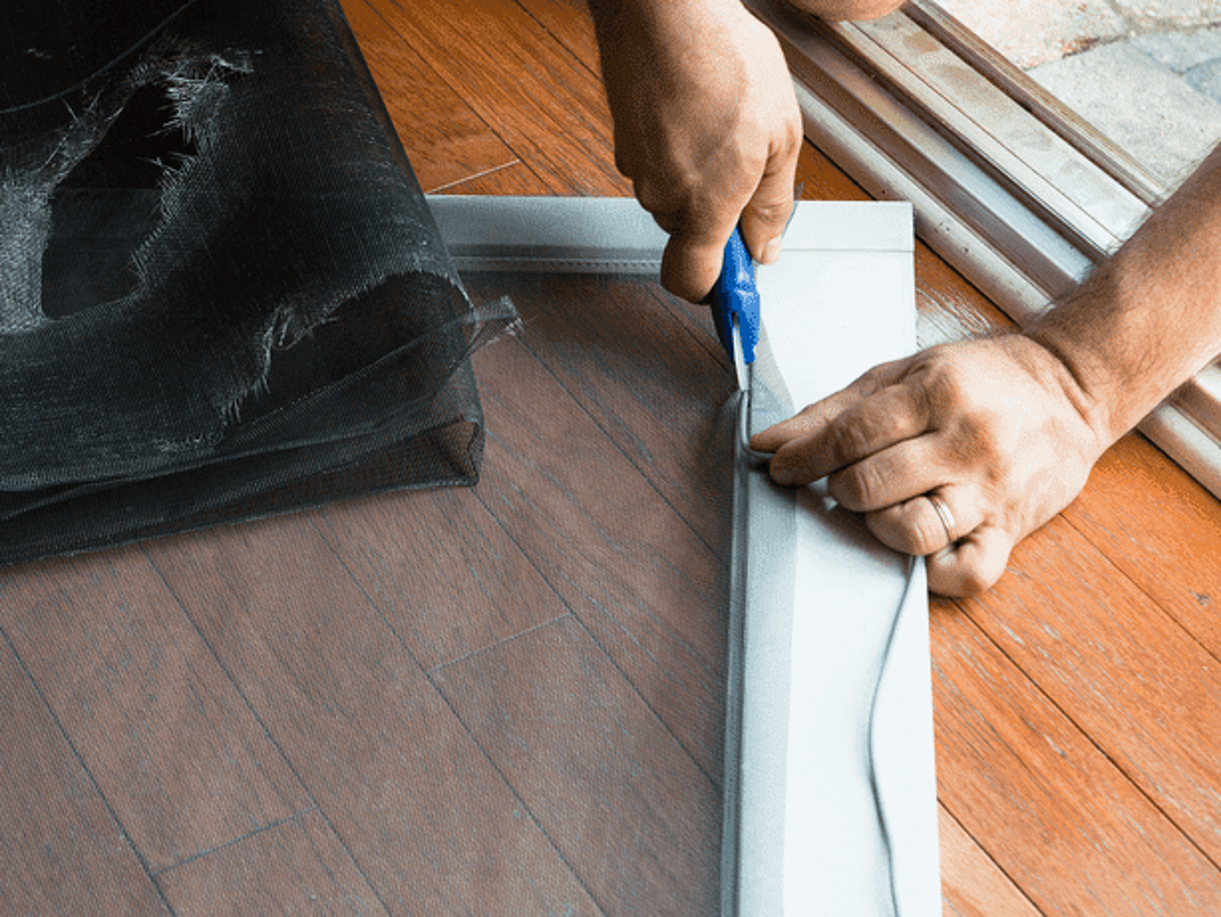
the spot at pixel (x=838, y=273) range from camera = 80.3 cm
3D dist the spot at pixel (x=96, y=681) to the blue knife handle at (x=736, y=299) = 32.5 cm
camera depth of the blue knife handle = 73.4 cm
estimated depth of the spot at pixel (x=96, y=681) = 66.4 cm
